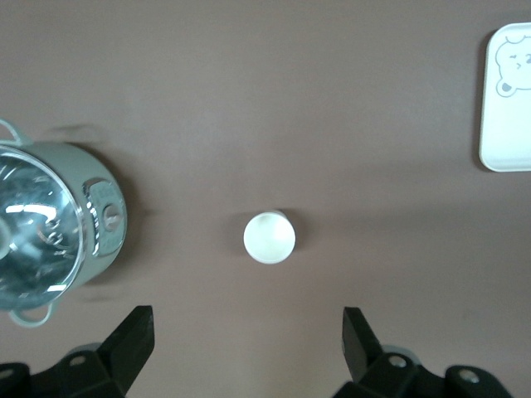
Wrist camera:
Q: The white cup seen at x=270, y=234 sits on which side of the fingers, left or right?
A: right
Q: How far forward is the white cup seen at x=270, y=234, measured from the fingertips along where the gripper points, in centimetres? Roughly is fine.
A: 33
